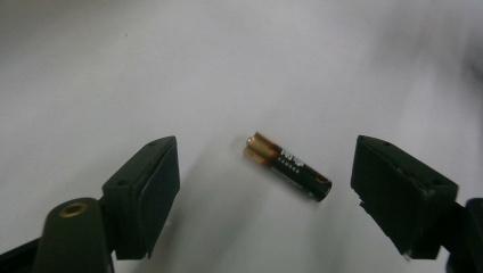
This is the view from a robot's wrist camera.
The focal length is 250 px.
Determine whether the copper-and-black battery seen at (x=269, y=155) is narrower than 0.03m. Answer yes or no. Yes.
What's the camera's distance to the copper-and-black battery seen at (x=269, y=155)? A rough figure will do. 13cm.
